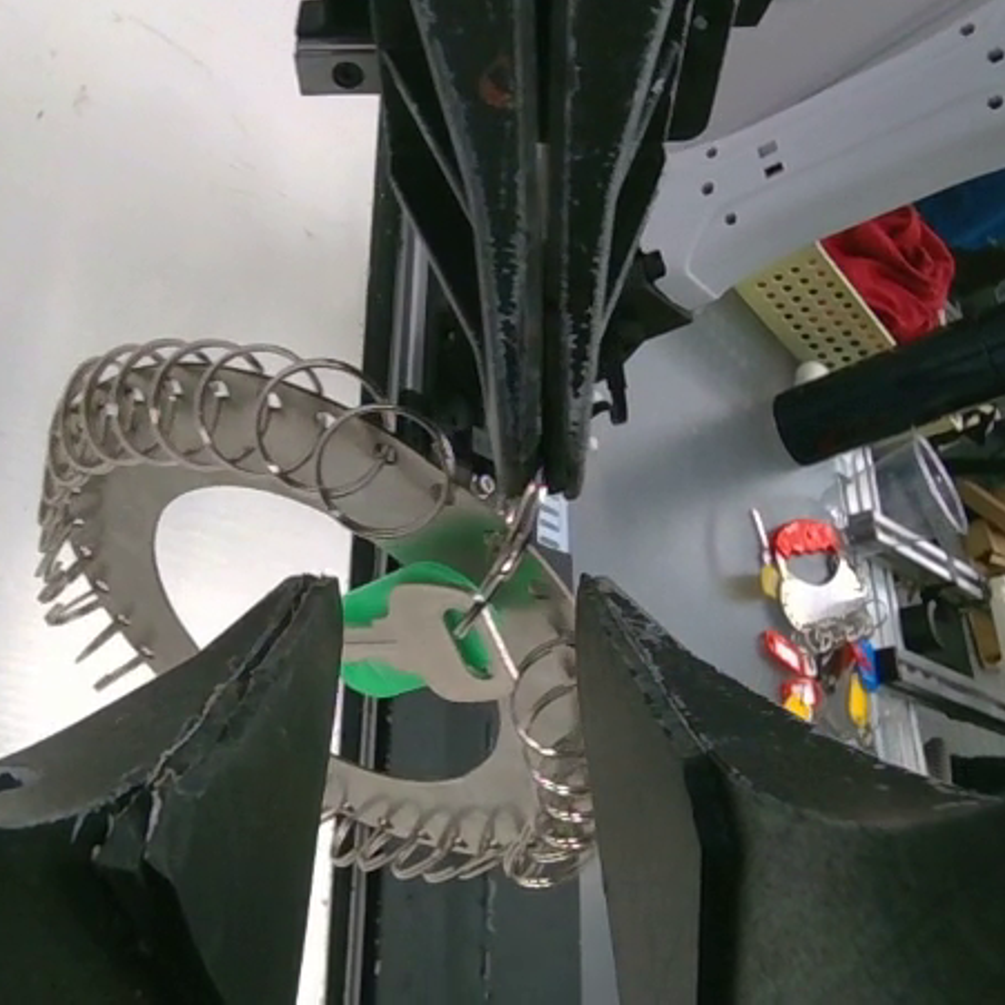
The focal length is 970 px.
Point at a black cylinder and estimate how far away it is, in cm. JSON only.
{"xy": [986, 357], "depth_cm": 72.5}
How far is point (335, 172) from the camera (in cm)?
54.1
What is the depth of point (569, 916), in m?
0.487
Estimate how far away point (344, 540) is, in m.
0.464
